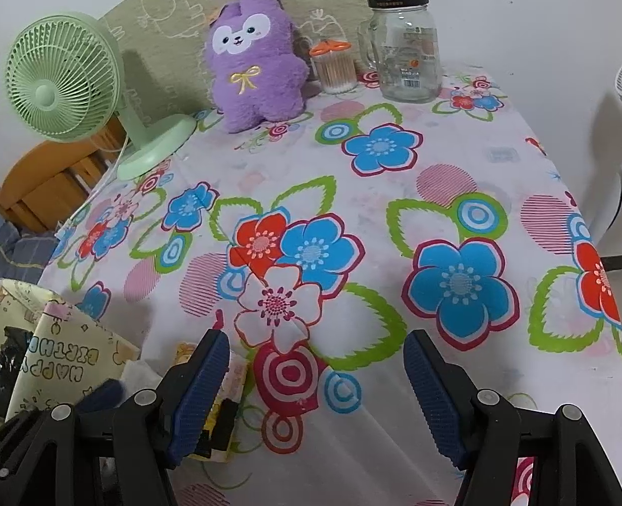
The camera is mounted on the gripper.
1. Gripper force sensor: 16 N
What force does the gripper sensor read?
The gripper force sensor reads 16 N.
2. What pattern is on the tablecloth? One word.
Floral
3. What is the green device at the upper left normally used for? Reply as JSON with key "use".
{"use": "blowing air to cool people"}
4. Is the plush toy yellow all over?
No, it's mostly purple.
5. At what distance from the camera does point (544, 335) appear? Use centimeters. Just the number.
15.0
6. Report the depth value at the spot at (61, 354). Use centimeters. Just the number.
15.5
